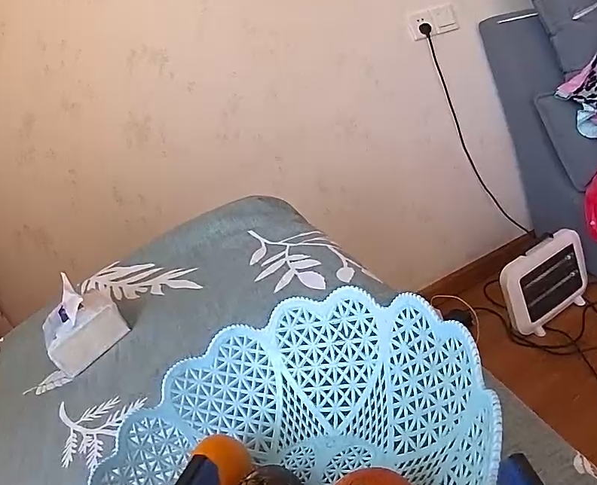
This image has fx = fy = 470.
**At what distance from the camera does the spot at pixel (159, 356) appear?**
About 40.8 centimetres from the camera.

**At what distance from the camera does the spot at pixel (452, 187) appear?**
About 146.6 centimetres from the camera.

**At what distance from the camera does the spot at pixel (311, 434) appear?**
About 23.7 centimetres from the camera.

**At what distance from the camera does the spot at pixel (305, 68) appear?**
About 126.4 centimetres from the camera.

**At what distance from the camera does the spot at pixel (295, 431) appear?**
About 24.3 centimetres from the camera.

